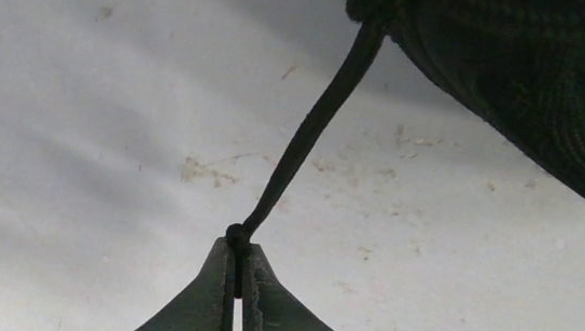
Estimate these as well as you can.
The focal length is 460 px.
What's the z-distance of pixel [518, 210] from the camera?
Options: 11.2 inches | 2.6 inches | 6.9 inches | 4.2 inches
6.9 inches
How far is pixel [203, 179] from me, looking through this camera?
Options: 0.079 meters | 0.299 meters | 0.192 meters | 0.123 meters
0.192 meters
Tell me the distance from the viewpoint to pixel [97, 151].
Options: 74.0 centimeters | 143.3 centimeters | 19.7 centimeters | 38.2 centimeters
19.7 centimeters
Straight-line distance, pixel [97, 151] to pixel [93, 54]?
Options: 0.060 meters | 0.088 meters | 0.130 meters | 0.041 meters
0.041 meters
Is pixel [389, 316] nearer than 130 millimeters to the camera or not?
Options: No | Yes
No
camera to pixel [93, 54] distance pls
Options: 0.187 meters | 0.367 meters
0.187 meters
